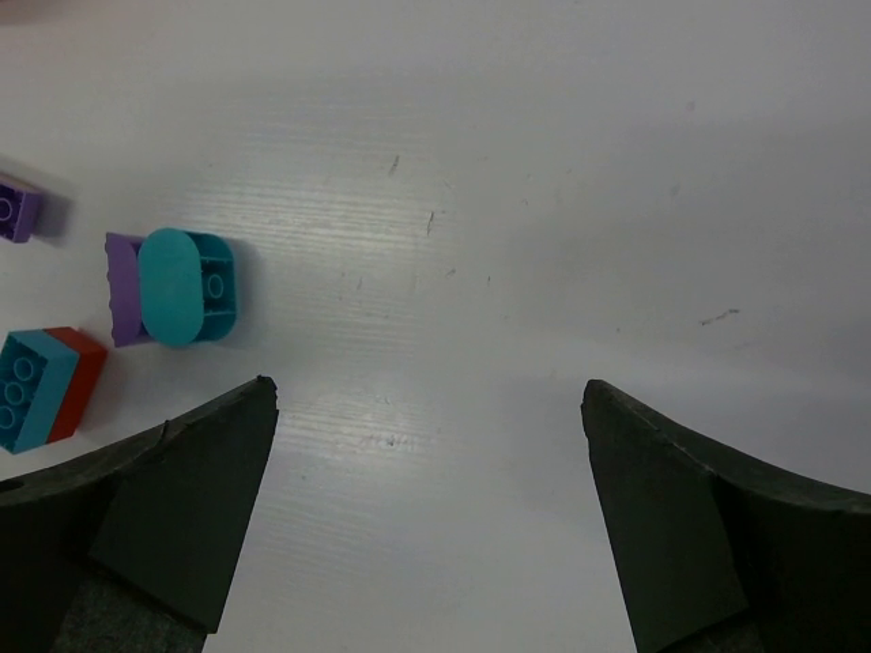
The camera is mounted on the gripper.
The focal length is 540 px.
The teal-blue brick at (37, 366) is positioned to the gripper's left.
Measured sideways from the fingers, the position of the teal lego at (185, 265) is 0.133 metres to the left.
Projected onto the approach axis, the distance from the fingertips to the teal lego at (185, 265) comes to 0.120 metres.
